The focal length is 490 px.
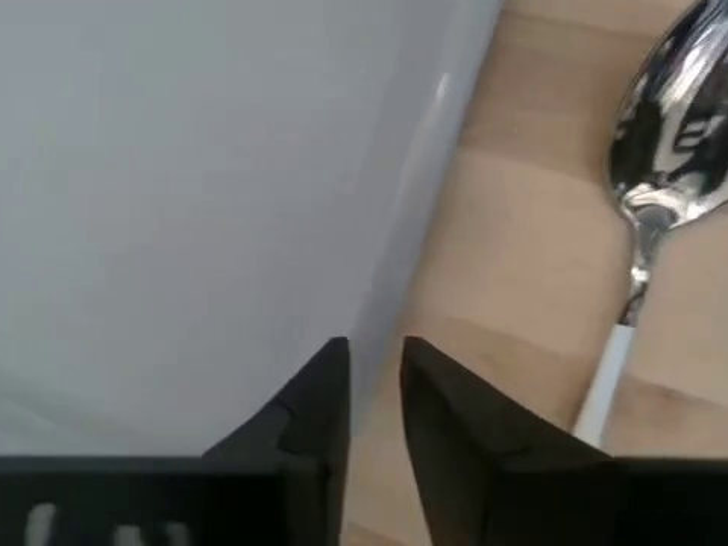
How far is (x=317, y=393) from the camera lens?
0.076 metres

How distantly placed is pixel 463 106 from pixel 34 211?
0.139 metres

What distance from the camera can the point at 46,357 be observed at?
0.160 metres

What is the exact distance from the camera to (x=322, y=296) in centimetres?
14.4

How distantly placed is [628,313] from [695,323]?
0.63 inches

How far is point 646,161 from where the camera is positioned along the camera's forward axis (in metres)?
0.125

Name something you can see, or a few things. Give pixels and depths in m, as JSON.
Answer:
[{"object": "spoon", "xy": [690, 94], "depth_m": 0.122}]

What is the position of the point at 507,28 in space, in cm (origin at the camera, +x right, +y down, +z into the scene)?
(3.7, -6.3, 13.2)

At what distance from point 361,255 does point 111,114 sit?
3.56 inches

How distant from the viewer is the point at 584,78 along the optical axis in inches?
5.14

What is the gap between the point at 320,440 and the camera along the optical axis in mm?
62

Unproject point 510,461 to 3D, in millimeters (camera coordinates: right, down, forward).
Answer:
(17, 22, 60)

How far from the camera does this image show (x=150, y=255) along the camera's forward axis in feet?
0.498

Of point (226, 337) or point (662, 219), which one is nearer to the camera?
point (662, 219)

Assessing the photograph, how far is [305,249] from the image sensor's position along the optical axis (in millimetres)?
144

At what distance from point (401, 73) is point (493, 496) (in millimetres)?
108
